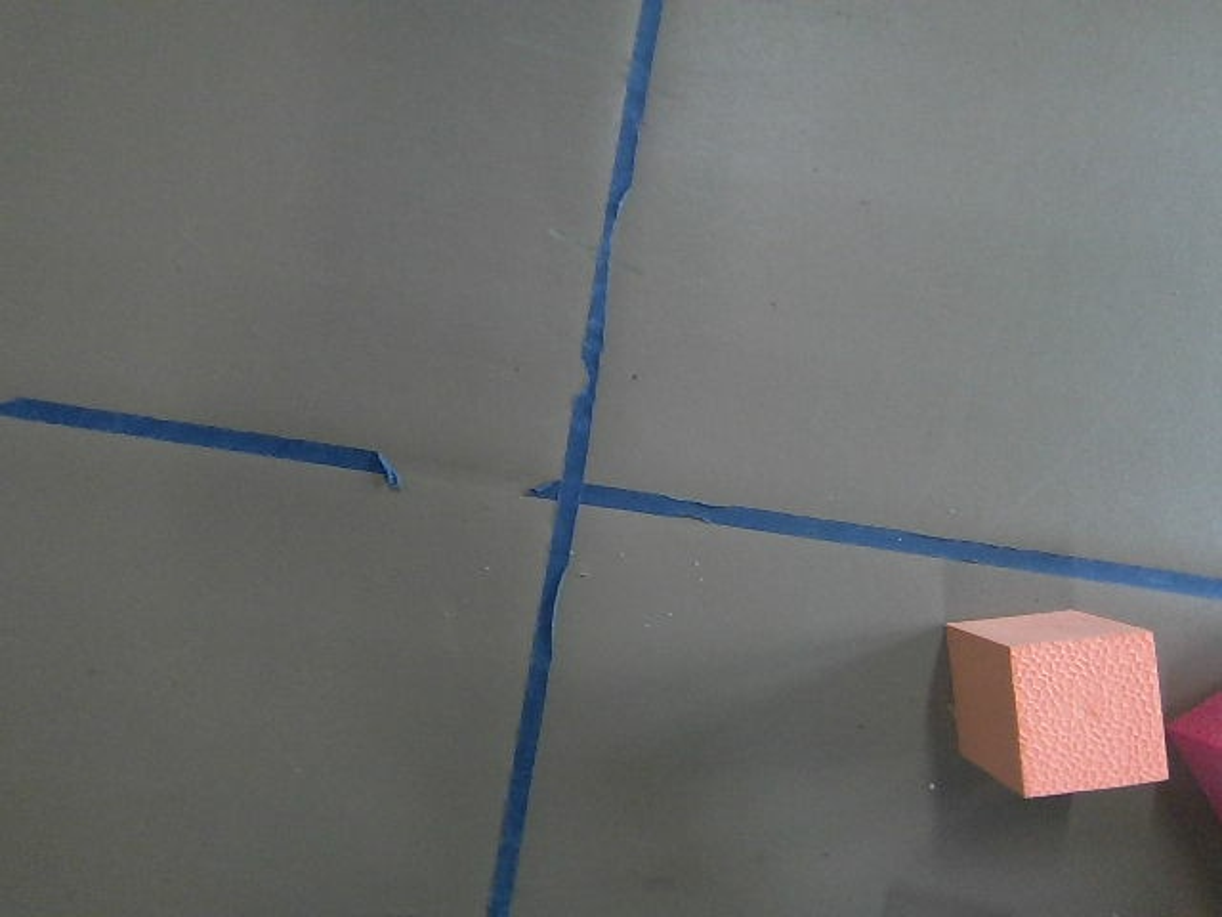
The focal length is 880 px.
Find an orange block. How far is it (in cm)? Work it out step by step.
Pixel: (1058, 705)
Edge pixels: (955, 714), (1158, 691)
Apparent size = √((1158 - 955)² + (714 - 691)²) = 204 px
Actual size ≈ 8.2 cm
Depth = focal length × actual size / apparent size = 880 × 8.2 / 204 = 35.4 cm
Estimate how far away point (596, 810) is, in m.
0.401
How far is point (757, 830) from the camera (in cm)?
40.2
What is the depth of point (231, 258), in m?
0.403
